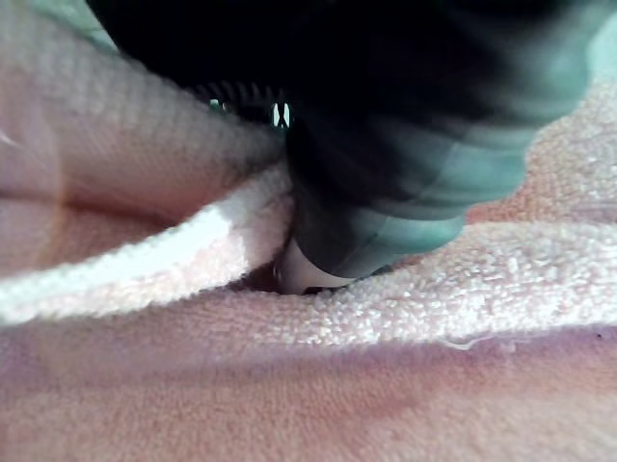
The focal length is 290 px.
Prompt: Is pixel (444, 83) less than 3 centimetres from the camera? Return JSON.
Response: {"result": false}

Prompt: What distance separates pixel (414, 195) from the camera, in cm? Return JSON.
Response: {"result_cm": 6.9}

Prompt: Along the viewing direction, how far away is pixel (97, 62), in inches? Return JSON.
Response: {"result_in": 3.2}

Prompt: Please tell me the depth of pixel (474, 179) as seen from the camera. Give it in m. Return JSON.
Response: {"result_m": 0.075}

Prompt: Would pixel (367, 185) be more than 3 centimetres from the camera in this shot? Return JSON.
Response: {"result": true}

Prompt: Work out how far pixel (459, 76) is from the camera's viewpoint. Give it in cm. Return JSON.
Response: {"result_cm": 4.0}

